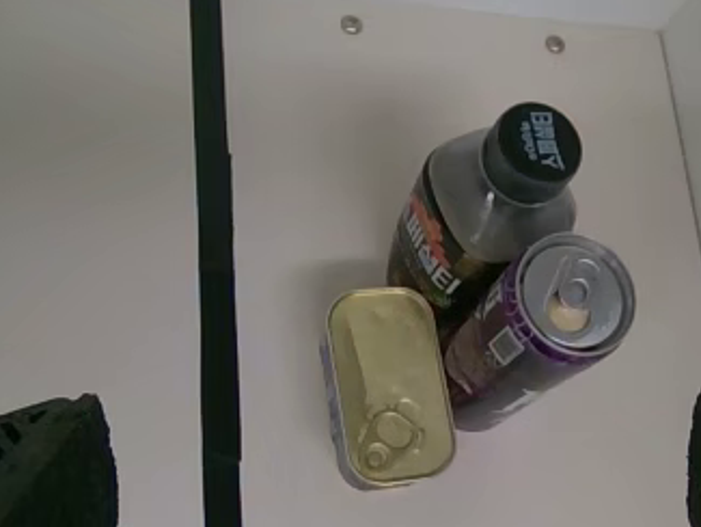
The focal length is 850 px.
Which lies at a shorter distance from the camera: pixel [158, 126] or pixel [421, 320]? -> pixel [421, 320]
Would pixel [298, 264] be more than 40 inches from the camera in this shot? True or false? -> False
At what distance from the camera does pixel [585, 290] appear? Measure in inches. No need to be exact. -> 14
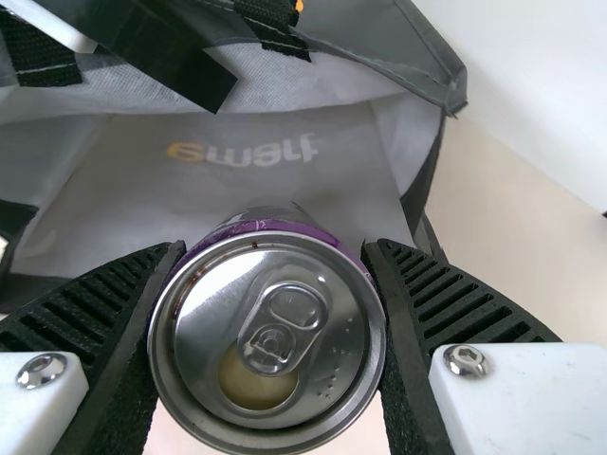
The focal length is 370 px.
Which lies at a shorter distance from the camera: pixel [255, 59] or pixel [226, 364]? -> pixel [226, 364]
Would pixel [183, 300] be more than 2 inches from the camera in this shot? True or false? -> True
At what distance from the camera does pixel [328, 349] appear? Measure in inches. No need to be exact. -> 3
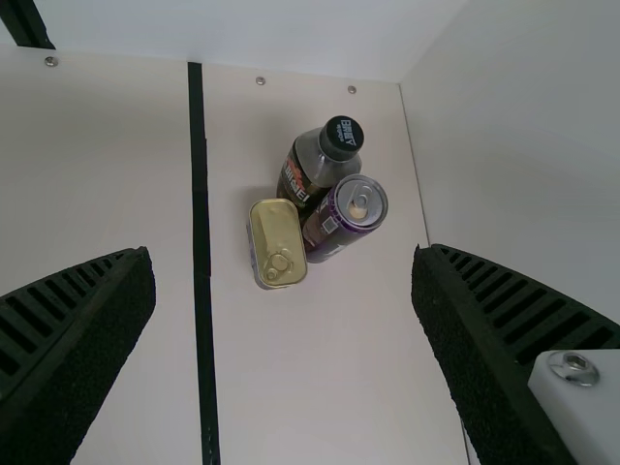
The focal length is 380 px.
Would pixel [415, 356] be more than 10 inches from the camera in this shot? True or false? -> True
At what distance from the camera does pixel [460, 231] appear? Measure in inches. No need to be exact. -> 19
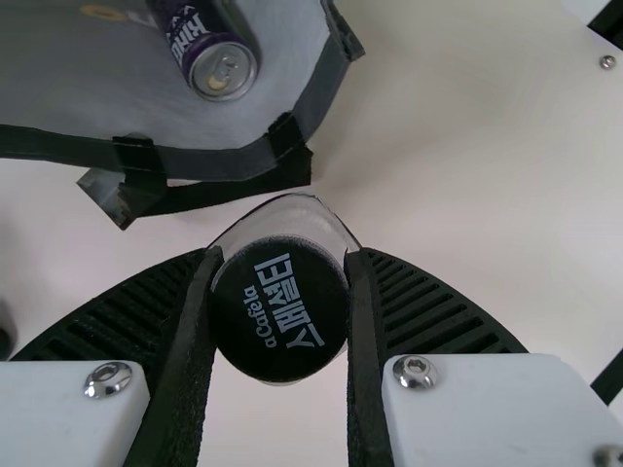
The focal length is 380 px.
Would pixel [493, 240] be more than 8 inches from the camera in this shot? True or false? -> True
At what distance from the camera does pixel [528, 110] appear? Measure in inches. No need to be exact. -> 14
